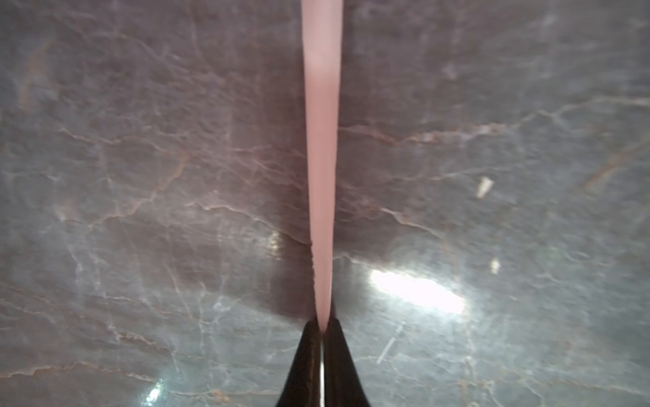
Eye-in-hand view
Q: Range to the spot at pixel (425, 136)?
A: It's about 0.07 m away.
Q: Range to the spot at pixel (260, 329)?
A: It's about 0.10 m away.
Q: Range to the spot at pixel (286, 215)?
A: It's about 0.08 m away.
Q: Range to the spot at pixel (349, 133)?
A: It's about 0.07 m away.
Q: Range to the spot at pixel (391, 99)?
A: It's about 0.07 m away.
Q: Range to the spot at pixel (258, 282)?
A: It's about 0.09 m away.
